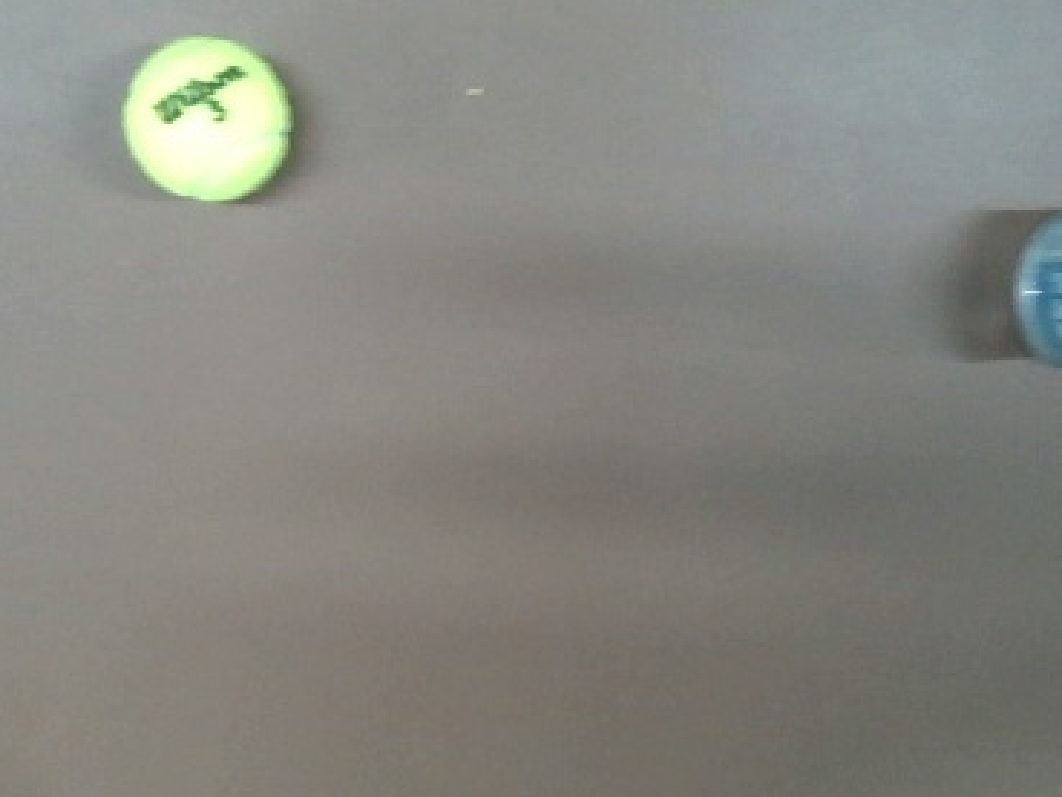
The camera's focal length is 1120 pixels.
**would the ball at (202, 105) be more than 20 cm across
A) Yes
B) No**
B) No

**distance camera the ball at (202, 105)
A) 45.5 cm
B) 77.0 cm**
A) 45.5 cm

